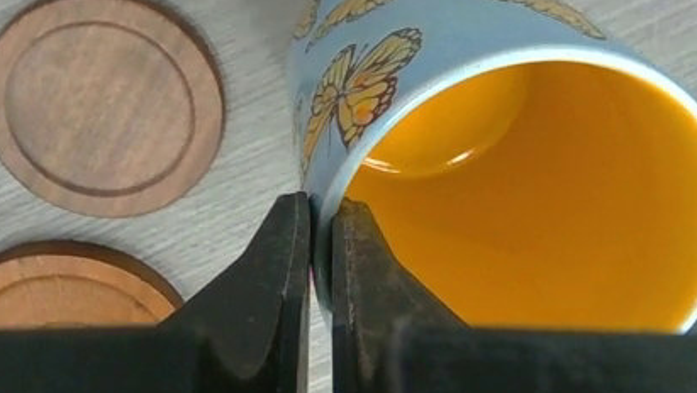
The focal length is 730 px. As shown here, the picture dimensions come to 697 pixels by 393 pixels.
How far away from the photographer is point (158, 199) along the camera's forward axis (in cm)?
28.5

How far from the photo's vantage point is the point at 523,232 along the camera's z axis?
0.665 ft

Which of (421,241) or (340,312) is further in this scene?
(421,241)

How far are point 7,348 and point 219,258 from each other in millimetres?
278

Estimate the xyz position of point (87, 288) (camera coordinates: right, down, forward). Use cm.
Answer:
(-10.6, 3.7, 29.9)

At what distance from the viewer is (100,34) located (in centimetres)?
25.5

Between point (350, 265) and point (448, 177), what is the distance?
139 mm

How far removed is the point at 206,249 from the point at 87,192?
5.4 cm

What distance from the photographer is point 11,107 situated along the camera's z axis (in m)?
0.264

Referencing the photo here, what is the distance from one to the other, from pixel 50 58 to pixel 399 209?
0.138 metres

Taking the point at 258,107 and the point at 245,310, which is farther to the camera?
the point at 258,107

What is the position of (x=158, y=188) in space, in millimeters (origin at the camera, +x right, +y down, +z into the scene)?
(-74, -3, 283)

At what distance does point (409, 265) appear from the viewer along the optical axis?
0.647 ft

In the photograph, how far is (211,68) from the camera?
0.868 ft

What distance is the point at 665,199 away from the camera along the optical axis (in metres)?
0.163

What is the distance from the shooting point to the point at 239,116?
28.0 centimetres

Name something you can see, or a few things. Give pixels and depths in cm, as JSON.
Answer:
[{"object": "blue butterfly cup", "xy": [511, 153], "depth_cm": 22.8}]
